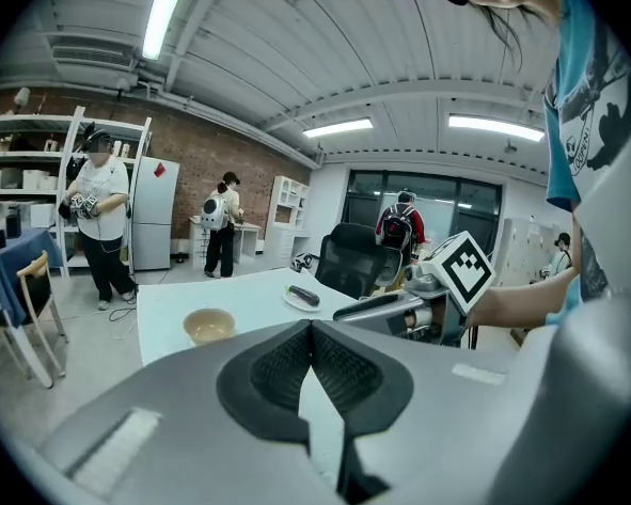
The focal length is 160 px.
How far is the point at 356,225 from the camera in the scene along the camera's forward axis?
113.0 cm

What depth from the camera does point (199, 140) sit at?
2.00 meters

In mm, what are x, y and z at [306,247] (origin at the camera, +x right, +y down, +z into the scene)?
(-235, -148, 4435)

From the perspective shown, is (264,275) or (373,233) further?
(373,233)

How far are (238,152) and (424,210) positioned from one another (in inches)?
159.71

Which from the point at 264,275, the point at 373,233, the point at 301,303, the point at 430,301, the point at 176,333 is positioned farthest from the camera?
the point at 373,233

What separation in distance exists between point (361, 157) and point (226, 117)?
9.523 feet

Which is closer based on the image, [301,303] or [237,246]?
[301,303]

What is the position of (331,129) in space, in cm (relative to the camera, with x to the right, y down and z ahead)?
(26.2, -188.9, 209.9)

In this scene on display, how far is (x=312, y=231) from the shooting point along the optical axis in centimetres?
433.0

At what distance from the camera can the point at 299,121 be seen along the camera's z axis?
7.869ft

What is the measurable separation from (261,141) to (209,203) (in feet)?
6.79

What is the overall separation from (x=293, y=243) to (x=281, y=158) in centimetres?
208.4

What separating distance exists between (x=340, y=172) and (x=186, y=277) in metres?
3.93

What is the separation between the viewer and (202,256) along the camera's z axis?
2.25 metres

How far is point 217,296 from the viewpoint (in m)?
0.49

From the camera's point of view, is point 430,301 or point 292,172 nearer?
point 430,301

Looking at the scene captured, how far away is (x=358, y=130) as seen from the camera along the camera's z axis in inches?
98.74

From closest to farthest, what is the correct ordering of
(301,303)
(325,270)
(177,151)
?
(301,303), (325,270), (177,151)

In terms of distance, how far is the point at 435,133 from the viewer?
1914 millimetres

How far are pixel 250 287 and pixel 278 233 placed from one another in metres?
2.88

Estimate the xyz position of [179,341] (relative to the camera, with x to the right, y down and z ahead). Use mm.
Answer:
(-301, 205, 273)

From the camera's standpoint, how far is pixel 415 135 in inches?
83.97
